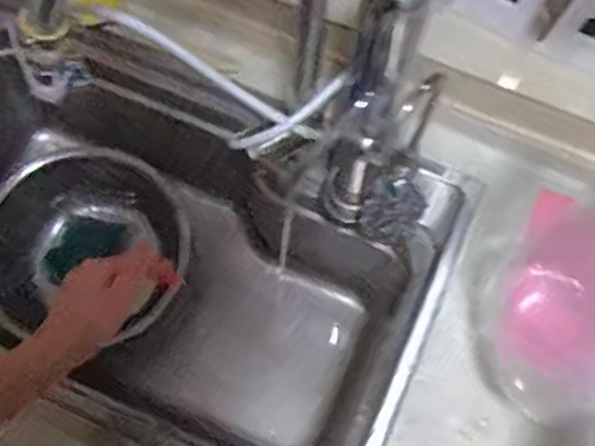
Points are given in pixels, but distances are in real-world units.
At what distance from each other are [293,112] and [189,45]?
0.229 metres

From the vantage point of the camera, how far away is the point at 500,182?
78.8 centimetres

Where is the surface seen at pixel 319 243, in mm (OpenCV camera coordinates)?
(33, 34, 1021)

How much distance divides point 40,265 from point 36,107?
215 millimetres

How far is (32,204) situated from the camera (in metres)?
0.901

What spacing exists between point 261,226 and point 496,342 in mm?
384

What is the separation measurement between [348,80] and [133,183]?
40.7 cm

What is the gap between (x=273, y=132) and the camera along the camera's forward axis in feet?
2.242

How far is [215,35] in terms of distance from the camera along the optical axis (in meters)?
0.846

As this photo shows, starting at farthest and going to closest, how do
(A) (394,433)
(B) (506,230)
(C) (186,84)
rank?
(C) (186,84) → (B) (506,230) → (A) (394,433)

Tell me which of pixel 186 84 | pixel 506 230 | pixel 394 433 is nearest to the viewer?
pixel 394 433

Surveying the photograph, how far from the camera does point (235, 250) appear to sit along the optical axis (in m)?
0.947

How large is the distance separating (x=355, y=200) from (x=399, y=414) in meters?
0.231

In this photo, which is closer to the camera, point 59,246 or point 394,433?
point 394,433

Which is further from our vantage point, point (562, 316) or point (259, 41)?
point (259, 41)

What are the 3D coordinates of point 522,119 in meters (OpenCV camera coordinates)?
(0.248, -0.111, 0.770)

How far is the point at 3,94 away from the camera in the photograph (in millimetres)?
874

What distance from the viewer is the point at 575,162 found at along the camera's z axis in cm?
75.9

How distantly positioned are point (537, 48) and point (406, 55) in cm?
21.5

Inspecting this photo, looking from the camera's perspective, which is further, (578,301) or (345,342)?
(345,342)

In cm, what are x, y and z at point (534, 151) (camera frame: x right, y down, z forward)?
(26.4, -7.7, 77.3)

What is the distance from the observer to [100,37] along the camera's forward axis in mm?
793

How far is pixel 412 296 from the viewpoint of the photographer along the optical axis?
28.99 inches
